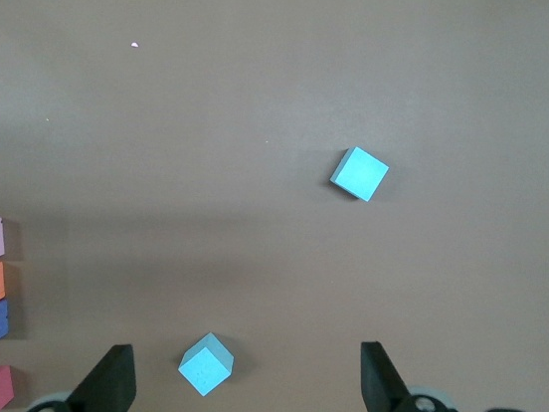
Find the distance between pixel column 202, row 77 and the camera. approximately 608 mm
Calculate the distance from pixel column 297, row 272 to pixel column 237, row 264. approximately 102 mm
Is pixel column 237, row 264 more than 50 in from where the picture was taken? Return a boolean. false
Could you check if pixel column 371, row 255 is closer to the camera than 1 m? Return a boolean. true
